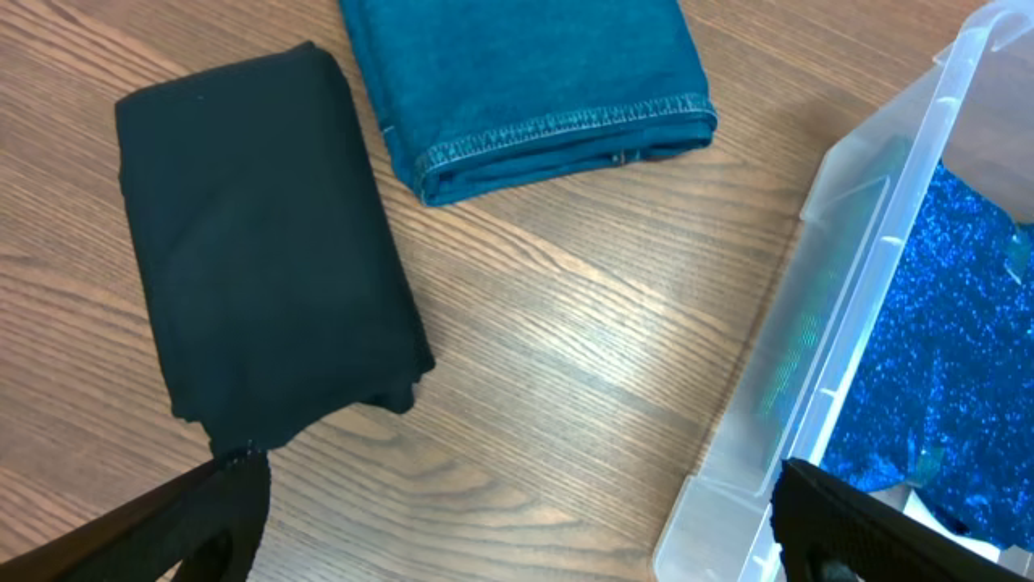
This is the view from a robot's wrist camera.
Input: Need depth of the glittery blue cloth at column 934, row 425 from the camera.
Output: approximately 36.1 centimetres
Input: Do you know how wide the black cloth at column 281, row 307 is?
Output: approximately 14.7 centimetres
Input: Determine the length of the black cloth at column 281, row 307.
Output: approximately 22.4 centimetres
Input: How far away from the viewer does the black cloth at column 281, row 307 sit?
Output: approximately 30.6 centimetres
